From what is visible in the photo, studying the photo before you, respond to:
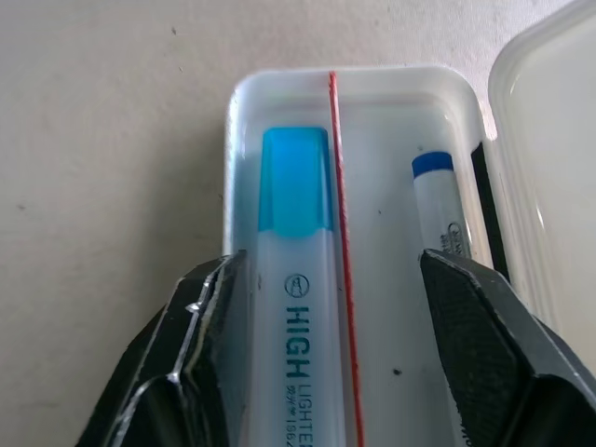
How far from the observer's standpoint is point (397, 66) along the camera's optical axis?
126mm

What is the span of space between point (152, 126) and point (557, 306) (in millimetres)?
138

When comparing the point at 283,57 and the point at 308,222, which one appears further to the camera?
the point at 283,57

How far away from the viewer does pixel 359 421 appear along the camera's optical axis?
100 mm

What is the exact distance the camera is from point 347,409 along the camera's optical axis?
10.0 cm

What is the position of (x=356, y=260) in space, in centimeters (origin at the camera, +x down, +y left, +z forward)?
(1.2, -2.0, 11.7)

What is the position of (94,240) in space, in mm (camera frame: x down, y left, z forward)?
(6, 66, 121)

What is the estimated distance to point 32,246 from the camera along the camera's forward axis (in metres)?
0.120

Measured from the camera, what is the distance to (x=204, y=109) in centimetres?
13.5

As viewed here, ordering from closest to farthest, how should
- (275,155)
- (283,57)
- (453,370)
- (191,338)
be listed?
1. (191,338)
2. (453,370)
3. (275,155)
4. (283,57)

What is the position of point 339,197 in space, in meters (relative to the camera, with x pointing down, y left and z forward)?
(-0.008, -0.014, 0.113)

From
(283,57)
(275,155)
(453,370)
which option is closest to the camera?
(453,370)

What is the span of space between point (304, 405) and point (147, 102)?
116mm

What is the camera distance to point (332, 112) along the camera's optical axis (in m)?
0.120

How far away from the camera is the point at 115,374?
60mm

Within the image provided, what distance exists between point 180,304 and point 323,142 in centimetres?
6.6

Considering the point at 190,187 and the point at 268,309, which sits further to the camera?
the point at 190,187

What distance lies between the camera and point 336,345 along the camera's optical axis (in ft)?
0.319

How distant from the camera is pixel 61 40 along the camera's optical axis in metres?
0.145

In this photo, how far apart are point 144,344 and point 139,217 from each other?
69mm

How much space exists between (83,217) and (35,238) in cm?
1.7

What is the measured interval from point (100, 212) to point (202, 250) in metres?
0.038

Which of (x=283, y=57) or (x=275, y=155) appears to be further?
(x=283, y=57)
